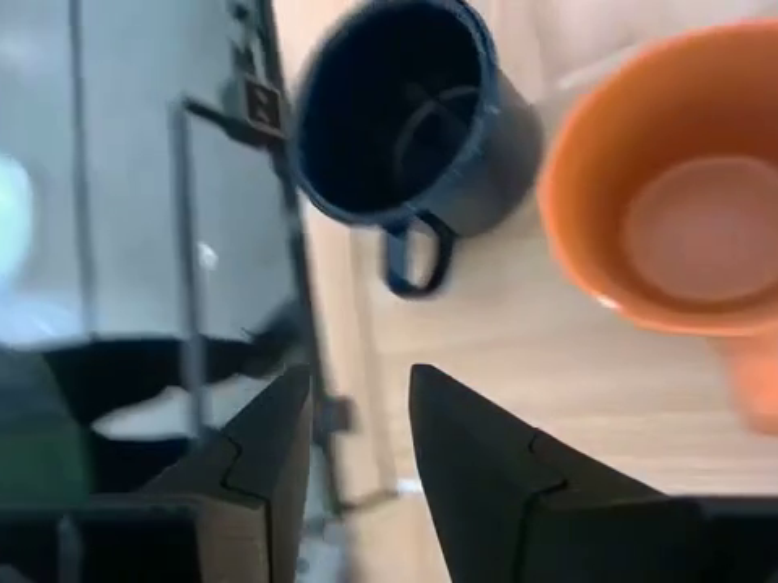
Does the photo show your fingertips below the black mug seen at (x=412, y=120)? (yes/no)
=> Yes.
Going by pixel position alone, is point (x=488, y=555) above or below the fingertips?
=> Below.
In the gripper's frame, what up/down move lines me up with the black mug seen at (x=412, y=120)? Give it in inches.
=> 2 inches up.
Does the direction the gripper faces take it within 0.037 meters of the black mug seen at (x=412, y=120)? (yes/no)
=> No.
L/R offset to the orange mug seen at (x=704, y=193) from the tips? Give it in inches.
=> 6 inches to the right.
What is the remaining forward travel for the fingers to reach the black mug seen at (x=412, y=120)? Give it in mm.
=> 213 millimeters.
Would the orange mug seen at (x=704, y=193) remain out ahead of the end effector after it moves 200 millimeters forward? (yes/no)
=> No.
